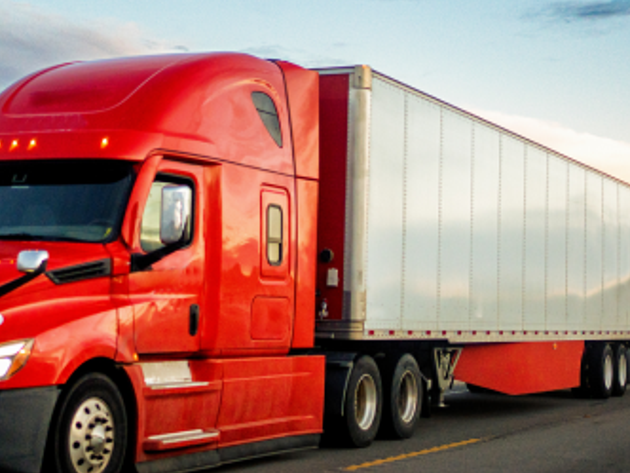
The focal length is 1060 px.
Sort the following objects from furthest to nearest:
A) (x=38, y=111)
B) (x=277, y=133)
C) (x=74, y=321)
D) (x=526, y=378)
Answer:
(x=526, y=378) > (x=277, y=133) > (x=38, y=111) > (x=74, y=321)

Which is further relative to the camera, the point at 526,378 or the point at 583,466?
the point at 526,378

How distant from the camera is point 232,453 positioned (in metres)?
9.53

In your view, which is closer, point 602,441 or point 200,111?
point 200,111

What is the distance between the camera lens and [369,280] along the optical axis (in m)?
11.7

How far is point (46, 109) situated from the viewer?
29.8 feet

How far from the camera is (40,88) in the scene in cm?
943

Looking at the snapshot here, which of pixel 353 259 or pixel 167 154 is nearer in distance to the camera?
pixel 167 154

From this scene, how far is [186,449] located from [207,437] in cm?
25

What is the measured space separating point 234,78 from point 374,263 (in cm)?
281

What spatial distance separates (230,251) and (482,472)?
3209 millimetres

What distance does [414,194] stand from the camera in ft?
41.9

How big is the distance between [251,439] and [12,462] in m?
3.00

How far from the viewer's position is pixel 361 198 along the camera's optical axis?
11.5m

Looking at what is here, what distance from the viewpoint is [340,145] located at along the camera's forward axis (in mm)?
11673

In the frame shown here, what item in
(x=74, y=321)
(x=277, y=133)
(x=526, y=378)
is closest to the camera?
(x=74, y=321)

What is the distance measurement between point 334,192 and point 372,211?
480mm

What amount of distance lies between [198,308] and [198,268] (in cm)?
34

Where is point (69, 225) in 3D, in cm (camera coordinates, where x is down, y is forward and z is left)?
(-9, 829, 194)

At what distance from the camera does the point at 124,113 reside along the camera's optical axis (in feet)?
29.0

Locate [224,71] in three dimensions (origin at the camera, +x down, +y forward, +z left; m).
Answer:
(-1.57, 10.07, 0.86)

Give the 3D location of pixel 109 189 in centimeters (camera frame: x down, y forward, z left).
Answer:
(-38, 842, 165)

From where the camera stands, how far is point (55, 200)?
8445mm
